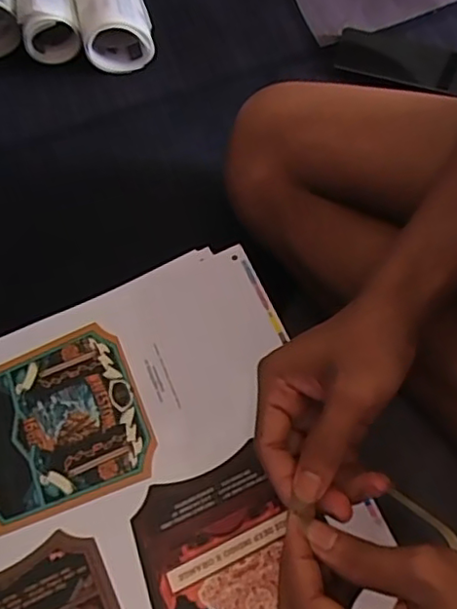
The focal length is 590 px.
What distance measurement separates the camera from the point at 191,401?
0.433 meters

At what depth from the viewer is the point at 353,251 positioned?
42.8 centimetres

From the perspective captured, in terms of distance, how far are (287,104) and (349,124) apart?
52mm

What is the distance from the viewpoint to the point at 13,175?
23.60 inches

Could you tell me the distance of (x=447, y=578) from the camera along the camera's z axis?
0.265 metres

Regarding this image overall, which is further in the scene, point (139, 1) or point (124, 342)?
point (139, 1)

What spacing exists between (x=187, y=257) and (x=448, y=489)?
262mm

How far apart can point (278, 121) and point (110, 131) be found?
0.244 m

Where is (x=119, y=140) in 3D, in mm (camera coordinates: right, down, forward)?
(-113, -172, 610)

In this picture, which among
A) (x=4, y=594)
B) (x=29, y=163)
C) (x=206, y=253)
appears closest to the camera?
(x=4, y=594)

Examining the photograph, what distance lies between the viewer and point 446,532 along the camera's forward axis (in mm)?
420

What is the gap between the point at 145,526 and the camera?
39.8cm

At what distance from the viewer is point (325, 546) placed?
30.3 centimetres

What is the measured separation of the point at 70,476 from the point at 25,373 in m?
0.084

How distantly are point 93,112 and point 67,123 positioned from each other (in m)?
0.030

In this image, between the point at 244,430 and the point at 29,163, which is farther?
the point at 29,163

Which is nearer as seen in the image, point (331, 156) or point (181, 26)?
point (331, 156)

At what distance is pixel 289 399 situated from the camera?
0.333m

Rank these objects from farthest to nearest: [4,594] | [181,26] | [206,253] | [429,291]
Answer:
1. [181,26]
2. [206,253]
3. [4,594]
4. [429,291]

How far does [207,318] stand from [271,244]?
82mm

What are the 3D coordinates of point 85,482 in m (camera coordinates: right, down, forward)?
(-0.093, 0.115, 0.410)

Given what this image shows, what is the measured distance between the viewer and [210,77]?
2.125 feet

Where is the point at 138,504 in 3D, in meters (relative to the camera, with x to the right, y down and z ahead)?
(-0.057, 0.128, 0.403)
